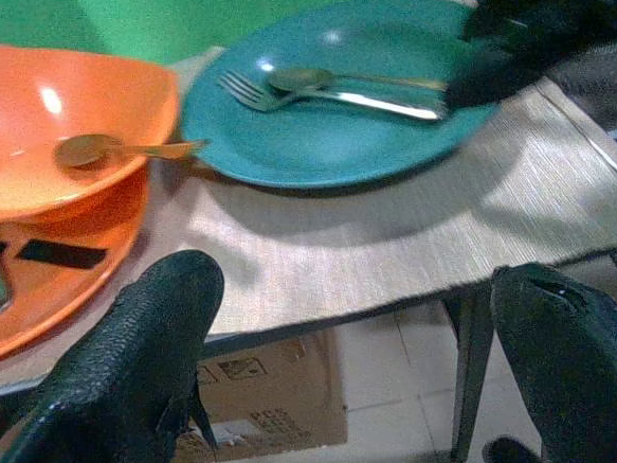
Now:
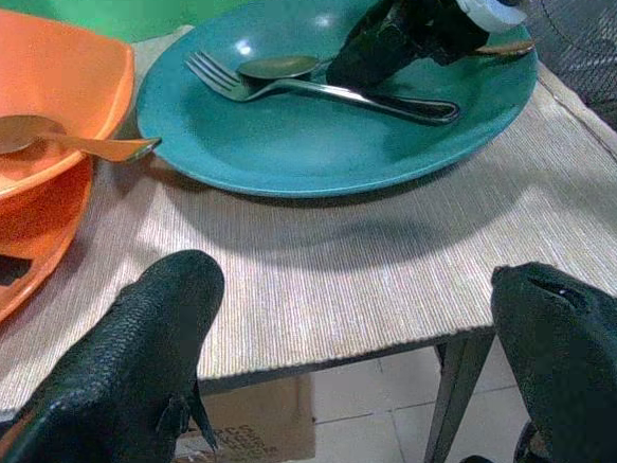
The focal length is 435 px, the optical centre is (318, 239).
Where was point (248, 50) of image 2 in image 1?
[269, 66]
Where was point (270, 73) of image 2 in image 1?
[290, 85]
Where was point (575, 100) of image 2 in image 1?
[558, 93]
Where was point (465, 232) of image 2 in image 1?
[458, 209]
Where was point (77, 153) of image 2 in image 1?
[137, 158]
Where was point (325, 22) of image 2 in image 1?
[334, 38]
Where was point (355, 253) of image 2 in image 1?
[367, 231]
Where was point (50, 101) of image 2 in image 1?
[108, 120]
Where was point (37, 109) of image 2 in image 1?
[98, 128]
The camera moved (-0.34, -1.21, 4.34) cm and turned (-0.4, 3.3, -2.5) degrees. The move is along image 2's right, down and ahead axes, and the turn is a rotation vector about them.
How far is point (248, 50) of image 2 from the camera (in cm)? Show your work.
Same point in image 1: (269, 66)
Lens distortion: small
Corrected for the turn = (269, 66) rotated by (0.4, -3.3, 2.5) degrees = (251, 59)
Disparity in y = 59 − 50 = 9 px, too small to triangulate
Depth ≈ 30.8 cm
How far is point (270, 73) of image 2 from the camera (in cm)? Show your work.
Same point in image 1: (290, 85)
Lens distortion: small
Corrected for the turn = (290, 85) rotated by (0.4, -3.3, 2.5) degrees = (272, 79)
Disparity in y = 79 − 73 = 6 px, too small to triangulate
Depth ≈ 28.3 cm
